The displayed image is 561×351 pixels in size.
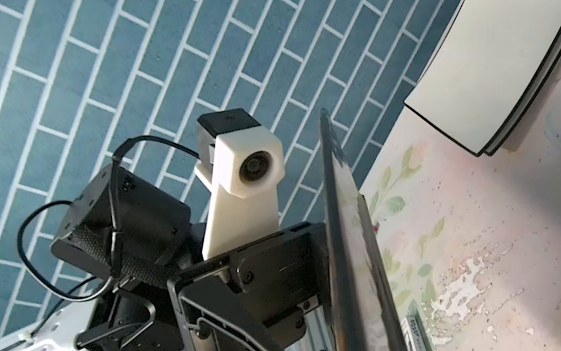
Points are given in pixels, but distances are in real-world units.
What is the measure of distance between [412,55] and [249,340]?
0.62 meters

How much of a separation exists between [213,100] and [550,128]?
19.90 inches

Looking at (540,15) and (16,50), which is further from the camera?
(16,50)

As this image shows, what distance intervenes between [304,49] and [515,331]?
20.15 inches

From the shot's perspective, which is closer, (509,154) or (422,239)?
(509,154)

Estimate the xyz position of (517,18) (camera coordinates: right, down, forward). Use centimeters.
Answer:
(28.4, -18.1, 44.9)

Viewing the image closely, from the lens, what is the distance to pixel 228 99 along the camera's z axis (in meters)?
0.71

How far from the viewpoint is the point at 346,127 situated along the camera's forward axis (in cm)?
75.1

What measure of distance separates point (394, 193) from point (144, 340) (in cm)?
40.3

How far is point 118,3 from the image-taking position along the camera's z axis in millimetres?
652

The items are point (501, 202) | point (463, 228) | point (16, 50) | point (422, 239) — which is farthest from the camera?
point (16, 50)

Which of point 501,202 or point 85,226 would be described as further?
point 501,202

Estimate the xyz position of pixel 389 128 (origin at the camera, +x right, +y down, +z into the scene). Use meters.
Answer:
(0.207, -0.081, 0.761)

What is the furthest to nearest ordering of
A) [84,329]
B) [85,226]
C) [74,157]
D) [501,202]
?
1. [74,157]
2. [501,202]
3. [84,329]
4. [85,226]

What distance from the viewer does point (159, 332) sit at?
337 mm

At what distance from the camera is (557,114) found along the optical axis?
374mm

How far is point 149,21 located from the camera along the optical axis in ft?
2.18

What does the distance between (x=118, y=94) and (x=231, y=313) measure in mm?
537

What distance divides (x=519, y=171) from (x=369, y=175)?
33.9 centimetres

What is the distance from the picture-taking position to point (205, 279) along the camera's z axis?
0.25 metres

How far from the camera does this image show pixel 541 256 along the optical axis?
0.34 metres

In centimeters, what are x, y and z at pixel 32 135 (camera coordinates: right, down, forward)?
(-32.5, -5.0, 71.0)

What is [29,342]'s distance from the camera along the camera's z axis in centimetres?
39.1
